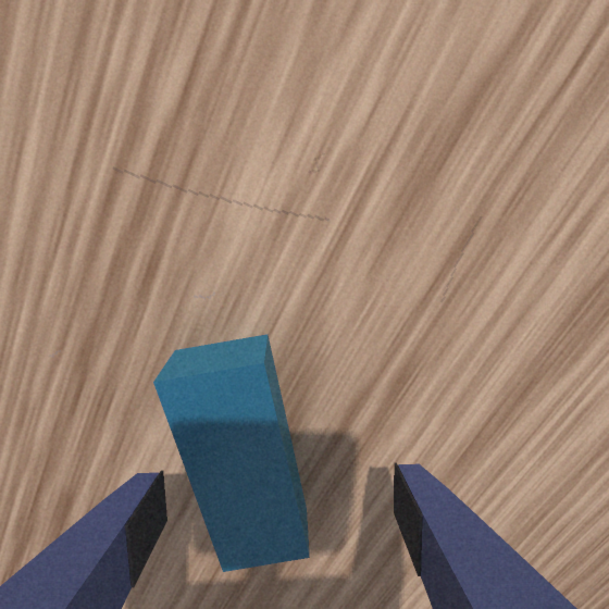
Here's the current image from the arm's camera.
With the gripper as reference, the surface at (x=5, y=347) sits to the left.
With the gripper as reference, the block sits to the left.
With the gripper as reference, the surface at (x=494, y=198) sits to the right.
With the gripper as reference, the surface at (x=67, y=481) sits to the left.
